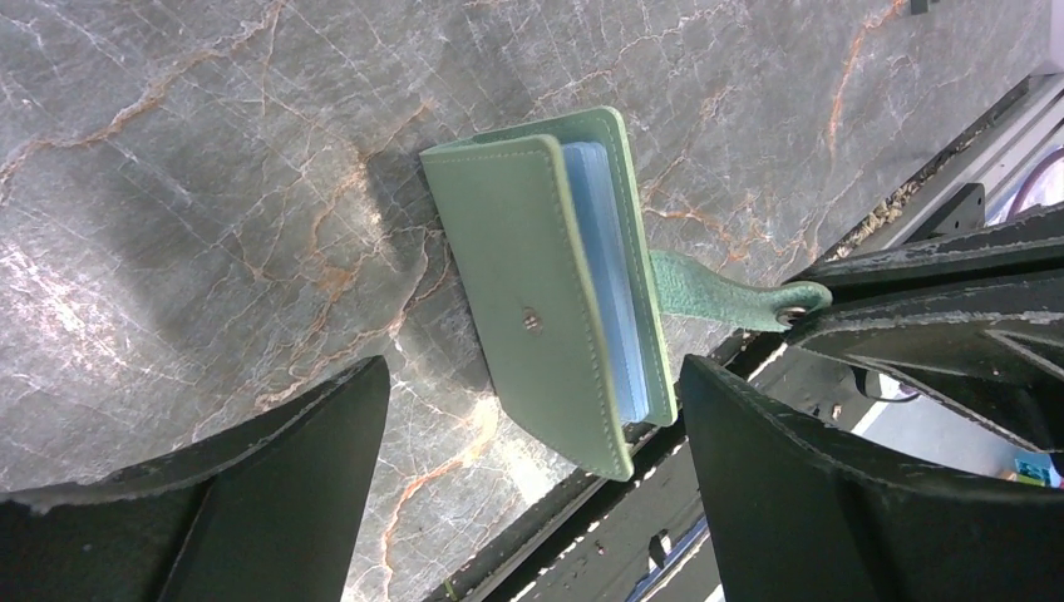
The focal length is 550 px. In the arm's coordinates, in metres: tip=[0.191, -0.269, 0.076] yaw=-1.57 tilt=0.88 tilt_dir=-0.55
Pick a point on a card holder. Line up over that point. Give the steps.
Card holder: at (497, 174)
Going straight down, the gripper lands at: (439, 327)
Error right in the picture: about -0.002 m
Error up in the picture: about 0.053 m
Picture right, in the arm's axes = (cos(yaw), sin(yaw)) = (cos(-1.57), sin(-1.57)) = (0.001, -1.000)
Picture up, in the arm's axes = (-sin(yaw), cos(yaw)) = (1.000, 0.001)
Move = error right * picture right + error up * picture up = -0.002 * (0.001, -1.000) + 0.053 * (1.000, 0.001) = (0.053, 0.002) m
Target = tip + move = (0.191, -0.269) + (0.053, 0.002) = (0.244, -0.267) m
Distance to move = sqrt(0.053^2 + 0.002^2) = 0.053 m
Lined up before the move (within 0.02 m)? 0.053 >= 0.02, so no
